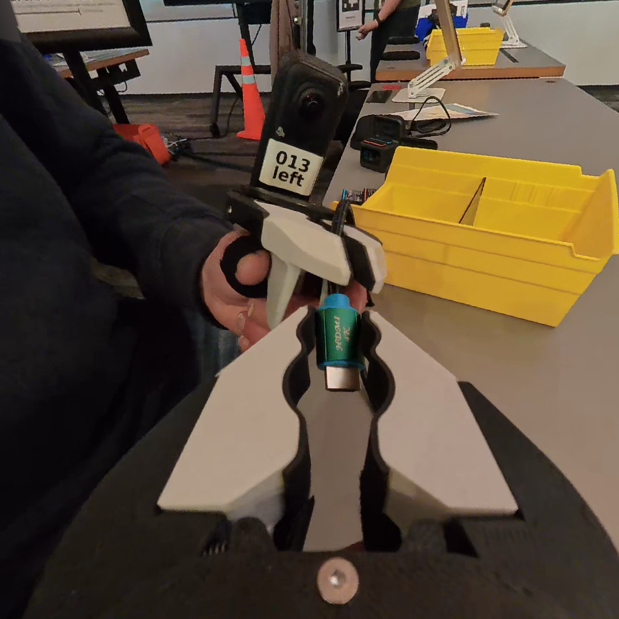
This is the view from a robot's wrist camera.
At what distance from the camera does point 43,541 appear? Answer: Roughly 21.9 cm
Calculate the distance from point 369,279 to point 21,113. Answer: Roughly 34.3 cm
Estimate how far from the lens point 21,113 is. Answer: Roughly 32.0 cm
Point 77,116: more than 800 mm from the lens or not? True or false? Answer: False
